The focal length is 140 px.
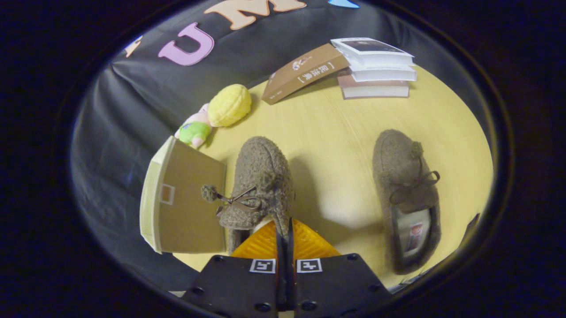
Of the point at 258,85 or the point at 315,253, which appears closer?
the point at 315,253

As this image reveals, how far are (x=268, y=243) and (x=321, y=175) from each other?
18.4cm

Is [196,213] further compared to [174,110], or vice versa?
[174,110]

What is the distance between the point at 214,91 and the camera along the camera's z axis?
0.612 meters

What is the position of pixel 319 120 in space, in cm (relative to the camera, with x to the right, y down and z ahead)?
(7.4, -11.2, 30.4)

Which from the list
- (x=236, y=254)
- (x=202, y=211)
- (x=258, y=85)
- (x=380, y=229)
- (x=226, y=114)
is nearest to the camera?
(x=236, y=254)

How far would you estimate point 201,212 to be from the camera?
10.09 inches

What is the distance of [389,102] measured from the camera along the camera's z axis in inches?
9.52

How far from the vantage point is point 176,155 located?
0.233 m

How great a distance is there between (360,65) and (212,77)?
0.673 meters

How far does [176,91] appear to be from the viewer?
537mm

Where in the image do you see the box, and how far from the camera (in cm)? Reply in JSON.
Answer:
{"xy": [185, 199], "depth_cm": 22.8}

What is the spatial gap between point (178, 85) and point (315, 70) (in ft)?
2.462

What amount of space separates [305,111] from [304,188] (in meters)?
0.213

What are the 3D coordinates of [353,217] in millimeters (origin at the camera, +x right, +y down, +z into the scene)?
(109, 99, 202)

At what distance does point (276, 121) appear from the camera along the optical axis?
363 mm

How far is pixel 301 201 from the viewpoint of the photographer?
0.254 m

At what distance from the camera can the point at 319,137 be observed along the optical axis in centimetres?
29.0
